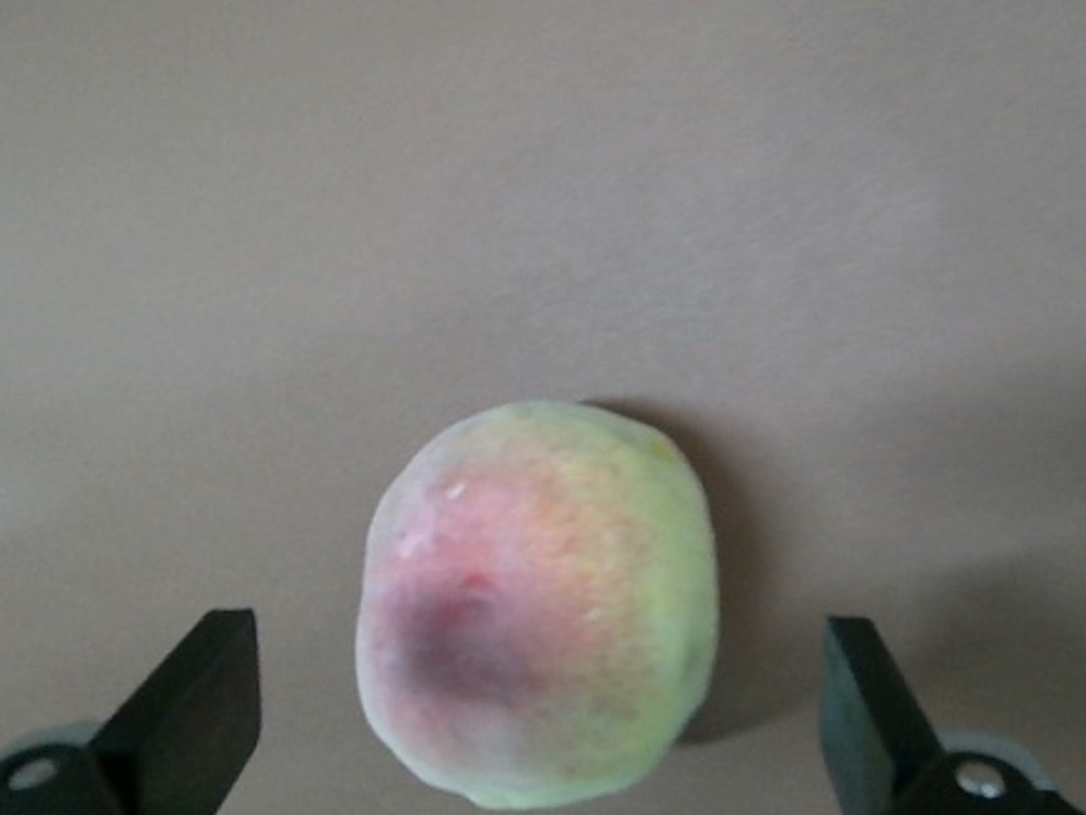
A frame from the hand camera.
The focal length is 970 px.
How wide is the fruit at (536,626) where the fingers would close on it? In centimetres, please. About 6.7 cm, judging by the image.
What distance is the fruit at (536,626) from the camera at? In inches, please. The depth is 6.5 in.
